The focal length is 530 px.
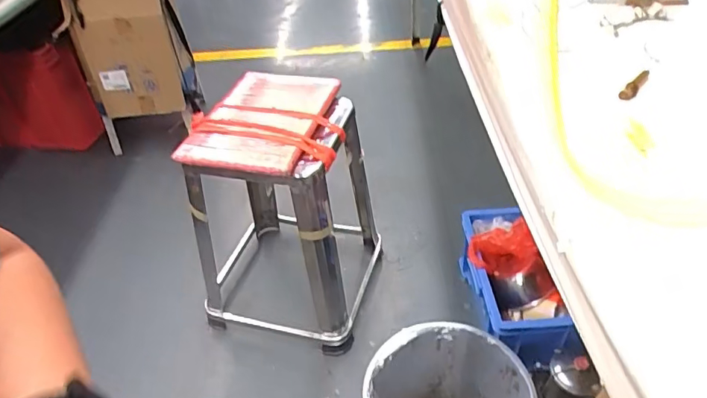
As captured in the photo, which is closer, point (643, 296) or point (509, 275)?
point (643, 296)

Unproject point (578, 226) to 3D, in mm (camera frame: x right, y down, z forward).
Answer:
(192, 24, 450)

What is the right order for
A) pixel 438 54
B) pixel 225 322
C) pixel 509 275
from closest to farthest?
pixel 509 275 < pixel 225 322 < pixel 438 54

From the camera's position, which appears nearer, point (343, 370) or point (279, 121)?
point (279, 121)

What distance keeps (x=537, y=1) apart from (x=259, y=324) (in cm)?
96.1

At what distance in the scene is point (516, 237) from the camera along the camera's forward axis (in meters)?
1.094

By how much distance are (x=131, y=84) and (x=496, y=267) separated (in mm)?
1459

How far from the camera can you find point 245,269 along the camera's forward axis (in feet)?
5.310

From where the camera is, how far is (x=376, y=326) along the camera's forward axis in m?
1.340

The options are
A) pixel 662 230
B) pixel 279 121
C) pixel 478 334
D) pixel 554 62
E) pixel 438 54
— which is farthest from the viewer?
pixel 438 54

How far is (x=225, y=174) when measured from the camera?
3.428 ft

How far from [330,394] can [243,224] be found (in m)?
0.621

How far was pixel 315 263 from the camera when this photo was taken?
3.855 ft

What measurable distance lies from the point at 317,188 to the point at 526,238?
440 millimetres

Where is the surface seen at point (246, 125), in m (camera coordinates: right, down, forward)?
(-0.218, -0.150, 1.074)

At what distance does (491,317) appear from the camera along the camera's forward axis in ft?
3.658

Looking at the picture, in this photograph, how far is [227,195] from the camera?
1.583 meters

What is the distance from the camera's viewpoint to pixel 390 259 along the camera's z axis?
4.841ft

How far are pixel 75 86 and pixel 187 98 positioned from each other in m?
0.417

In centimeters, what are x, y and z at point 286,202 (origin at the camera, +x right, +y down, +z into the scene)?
(-21.3, 1.1, 166.4)

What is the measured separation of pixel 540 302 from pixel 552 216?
71.0cm

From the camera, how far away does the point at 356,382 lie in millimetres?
1195

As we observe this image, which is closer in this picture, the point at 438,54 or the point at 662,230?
the point at 662,230
